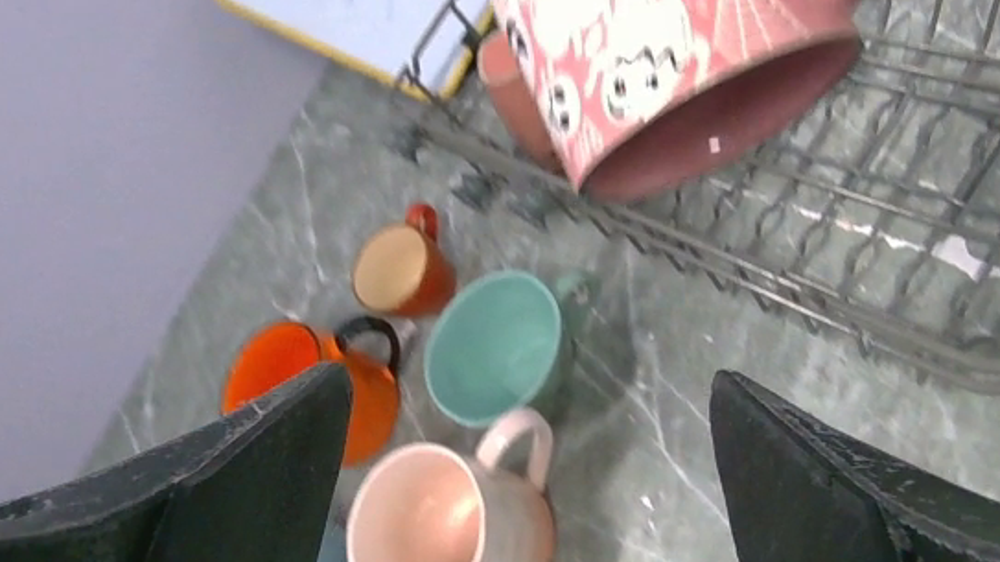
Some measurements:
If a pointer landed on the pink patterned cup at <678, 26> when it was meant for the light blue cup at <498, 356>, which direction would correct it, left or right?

left

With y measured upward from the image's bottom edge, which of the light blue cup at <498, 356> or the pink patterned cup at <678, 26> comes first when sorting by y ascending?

the light blue cup

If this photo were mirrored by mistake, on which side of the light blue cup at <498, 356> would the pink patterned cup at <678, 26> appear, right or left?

left

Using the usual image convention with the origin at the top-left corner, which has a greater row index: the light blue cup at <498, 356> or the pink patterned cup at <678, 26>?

the light blue cup

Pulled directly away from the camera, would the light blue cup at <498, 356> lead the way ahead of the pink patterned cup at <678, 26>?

yes

